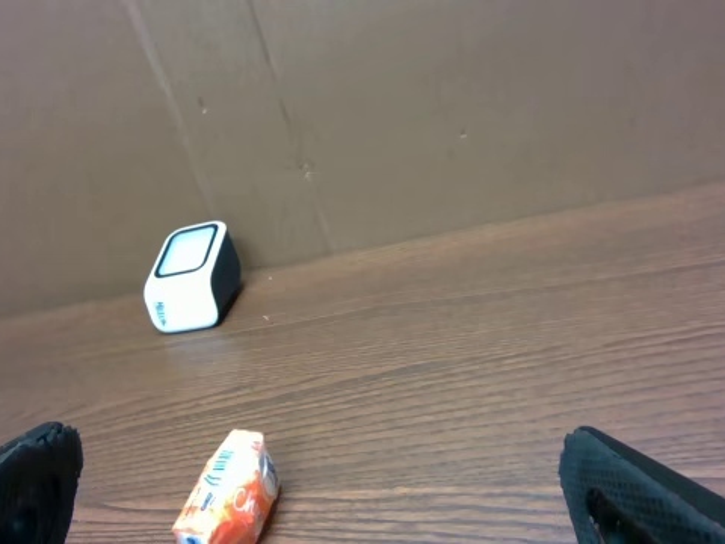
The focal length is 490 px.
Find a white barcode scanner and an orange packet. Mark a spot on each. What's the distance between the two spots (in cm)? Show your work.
White barcode scanner: at (191, 289), depth ≈ 55.5 cm
Orange packet: at (231, 499), depth ≈ 27.9 cm
Difference across the image ≈ 14.9 cm
Depth difference = 55.5 - 27.9 = 27.6 cm
Distance = √(difference across the image² + depth difference²) = √(14.9² + 27.6²) = 31.4 cm
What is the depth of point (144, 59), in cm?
59.1
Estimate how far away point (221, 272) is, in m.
0.586
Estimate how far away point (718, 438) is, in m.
0.272
